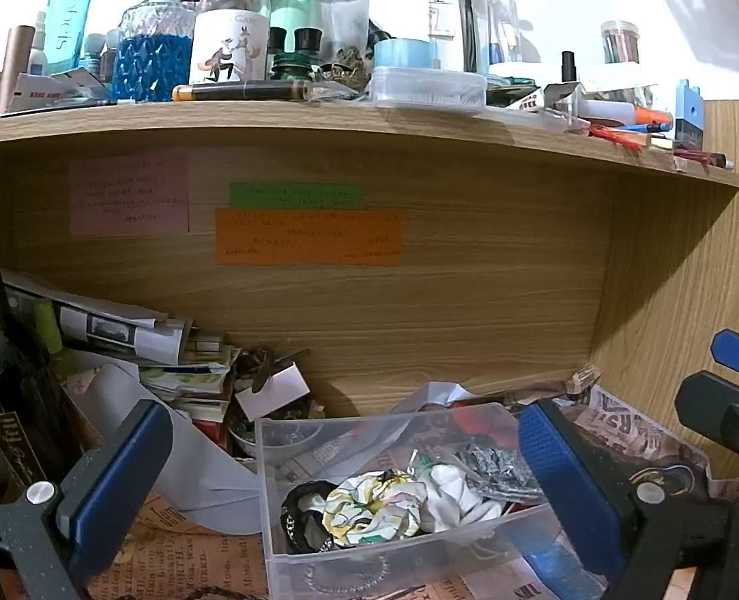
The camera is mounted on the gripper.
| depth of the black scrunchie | 12.1 inches |
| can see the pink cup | no |
